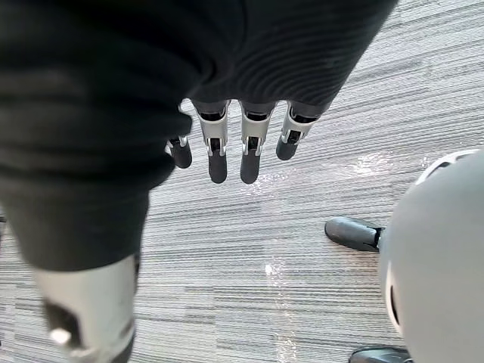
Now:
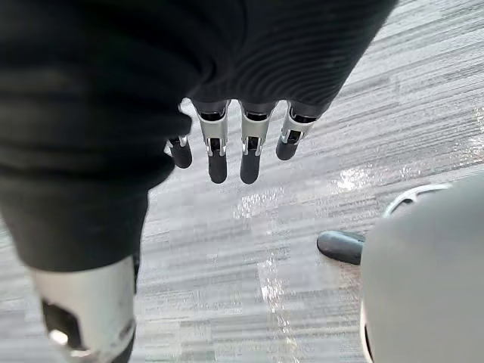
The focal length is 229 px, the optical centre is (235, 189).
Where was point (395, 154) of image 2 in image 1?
[418, 142]
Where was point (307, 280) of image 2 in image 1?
[311, 260]
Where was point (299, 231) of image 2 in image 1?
[309, 212]
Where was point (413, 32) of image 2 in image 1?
[452, 15]
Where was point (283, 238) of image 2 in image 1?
[292, 218]
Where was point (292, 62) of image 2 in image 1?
on the gripper
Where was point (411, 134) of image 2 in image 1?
[438, 123]
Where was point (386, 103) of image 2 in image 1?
[416, 88]
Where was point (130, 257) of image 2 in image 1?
on the gripper
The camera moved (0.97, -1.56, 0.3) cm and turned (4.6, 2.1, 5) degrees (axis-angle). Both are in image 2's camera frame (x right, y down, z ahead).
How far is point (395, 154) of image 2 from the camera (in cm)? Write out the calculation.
Match in image 1: (418, 142)
Lens distortion: small
Without the rotation = (418, 142) rotated by (-4.6, -2.1, -5) degrees = (398, 147)
Disparity in y = 147 − 154 = -7 px, too small to triangulate
Depth ≈ 52.2 cm
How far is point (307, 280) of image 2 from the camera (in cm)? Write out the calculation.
Match in image 1: (311, 260)
Lens distortion: small
Without the rotation = (311, 260) rotated by (-4.6, -2.1, -5) degrees = (311, 273)
Disparity in y = 273 − 280 = -7 px, too small to triangulate
Depth ≈ 54.1 cm
